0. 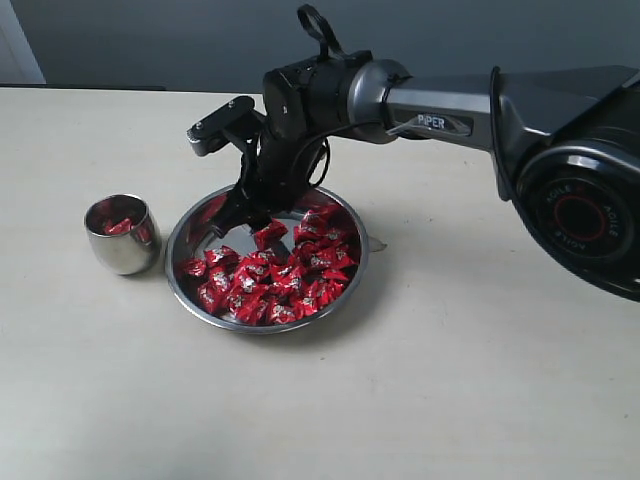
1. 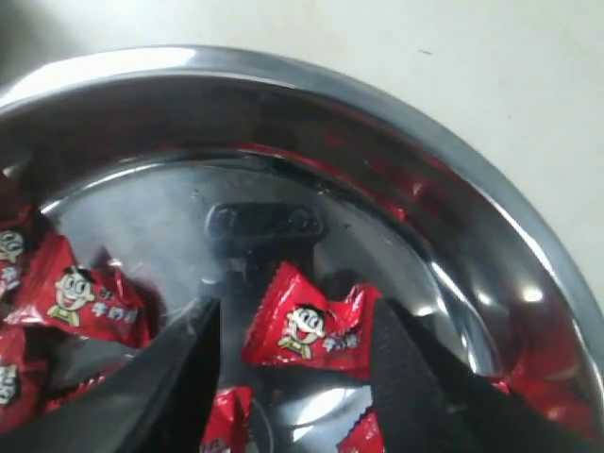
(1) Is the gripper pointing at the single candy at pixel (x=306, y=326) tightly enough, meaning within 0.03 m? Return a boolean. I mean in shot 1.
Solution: true
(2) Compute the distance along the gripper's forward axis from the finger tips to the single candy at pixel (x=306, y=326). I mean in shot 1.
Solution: 0.019 m along the approach axis.
